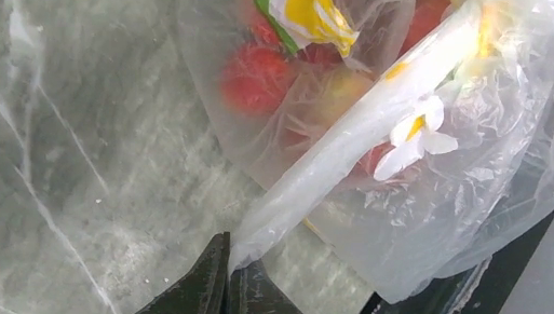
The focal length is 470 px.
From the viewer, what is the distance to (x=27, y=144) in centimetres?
21.0

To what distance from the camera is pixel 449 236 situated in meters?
0.167

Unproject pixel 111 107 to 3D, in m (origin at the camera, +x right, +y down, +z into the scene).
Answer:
(-0.082, -0.024, 0.229)

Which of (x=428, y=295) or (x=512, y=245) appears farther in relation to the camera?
(x=512, y=245)

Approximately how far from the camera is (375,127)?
123mm

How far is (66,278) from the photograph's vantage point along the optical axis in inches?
8.65

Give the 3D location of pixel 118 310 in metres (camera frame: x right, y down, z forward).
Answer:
(-0.083, 0.080, 0.233)

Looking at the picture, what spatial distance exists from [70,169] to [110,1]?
0.084 metres

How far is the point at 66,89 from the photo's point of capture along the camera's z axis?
0.218 m

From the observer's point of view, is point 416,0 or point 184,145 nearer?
point 416,0

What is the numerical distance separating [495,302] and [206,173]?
11.12 inches

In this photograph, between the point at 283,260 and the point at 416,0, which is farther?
the point at 283,260

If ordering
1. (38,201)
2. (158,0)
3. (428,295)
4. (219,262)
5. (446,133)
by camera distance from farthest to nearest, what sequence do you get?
(428,295), (158,0), (38,201), (446,133), (219,262)

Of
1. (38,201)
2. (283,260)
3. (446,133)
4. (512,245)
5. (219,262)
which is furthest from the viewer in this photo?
(512,245)

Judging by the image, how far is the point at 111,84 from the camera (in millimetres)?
228

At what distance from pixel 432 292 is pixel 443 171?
232 mm

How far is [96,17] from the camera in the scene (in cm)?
22.4

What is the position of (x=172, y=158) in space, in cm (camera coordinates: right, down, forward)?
(-5.6, 0.1, 24.6)

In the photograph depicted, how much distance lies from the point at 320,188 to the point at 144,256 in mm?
150

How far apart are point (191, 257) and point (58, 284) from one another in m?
0.069

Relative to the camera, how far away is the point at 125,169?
233 mm

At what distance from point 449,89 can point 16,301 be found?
20.6 cm

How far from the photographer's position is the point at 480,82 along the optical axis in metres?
0.141
